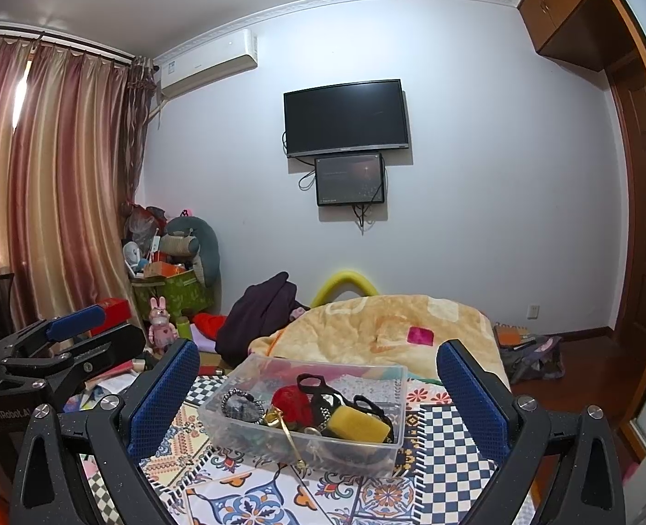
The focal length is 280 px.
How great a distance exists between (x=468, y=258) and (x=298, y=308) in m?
1.088

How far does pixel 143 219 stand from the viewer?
184.9cm

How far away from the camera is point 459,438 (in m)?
0.304

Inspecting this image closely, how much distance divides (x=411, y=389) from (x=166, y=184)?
2.239m

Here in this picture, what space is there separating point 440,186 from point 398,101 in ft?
1.848

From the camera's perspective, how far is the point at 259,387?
1.494 feet

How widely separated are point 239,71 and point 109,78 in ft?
3.705

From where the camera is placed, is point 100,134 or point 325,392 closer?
point 325,392

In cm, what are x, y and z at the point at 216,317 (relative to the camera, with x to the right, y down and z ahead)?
(-50.3, 26.1, 126.9)

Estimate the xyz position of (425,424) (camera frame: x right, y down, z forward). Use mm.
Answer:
(152, 236, 349)

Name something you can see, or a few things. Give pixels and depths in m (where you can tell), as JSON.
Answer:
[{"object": "yellow sponge", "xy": [359, 424], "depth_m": 0.270}, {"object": "clear plastic box", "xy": [371, 449]}, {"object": "beaded band", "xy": [240, 403]}]

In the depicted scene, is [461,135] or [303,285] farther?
[303,285]

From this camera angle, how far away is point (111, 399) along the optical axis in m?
0.066

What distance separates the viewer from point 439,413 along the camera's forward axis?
0.365 m

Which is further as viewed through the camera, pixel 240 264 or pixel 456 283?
pixel 240 264

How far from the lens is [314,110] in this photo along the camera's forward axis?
155.4 cm

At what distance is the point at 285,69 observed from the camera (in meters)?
1.600

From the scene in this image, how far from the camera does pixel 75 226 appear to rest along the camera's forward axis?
1333 millimetres
